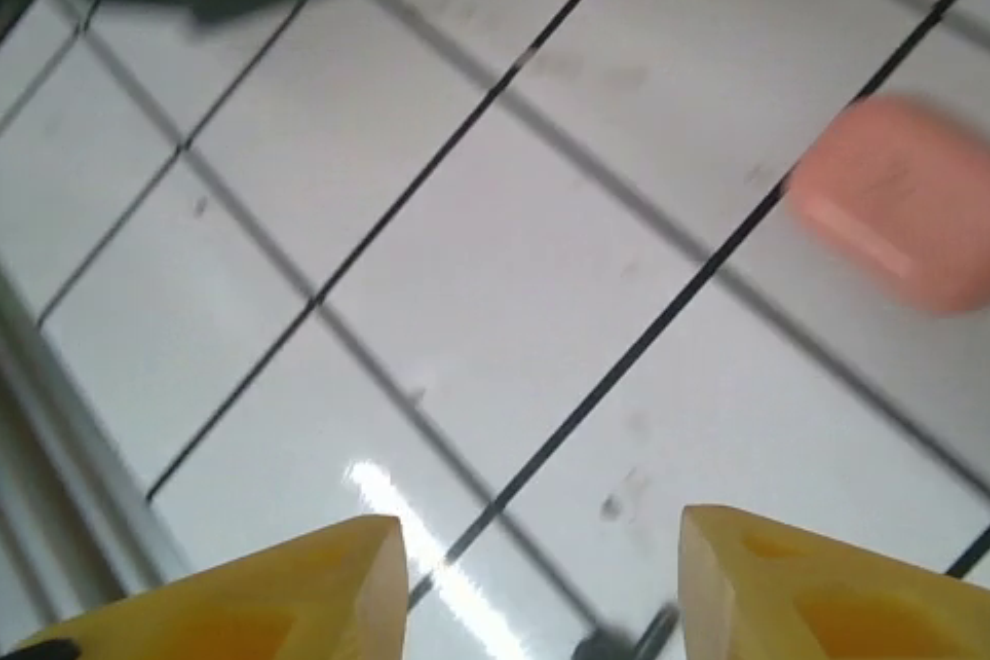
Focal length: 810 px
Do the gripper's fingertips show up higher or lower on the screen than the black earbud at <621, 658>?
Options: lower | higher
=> higher
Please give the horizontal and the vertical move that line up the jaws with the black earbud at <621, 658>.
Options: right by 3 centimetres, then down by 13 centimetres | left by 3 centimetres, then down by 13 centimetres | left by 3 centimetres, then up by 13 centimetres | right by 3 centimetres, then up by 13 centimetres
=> right by 3 centimetres, then down by 13 centimetres
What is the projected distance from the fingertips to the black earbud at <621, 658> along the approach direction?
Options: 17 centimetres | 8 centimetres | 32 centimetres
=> 8 centimetres
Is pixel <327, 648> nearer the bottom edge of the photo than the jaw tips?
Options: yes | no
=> yes
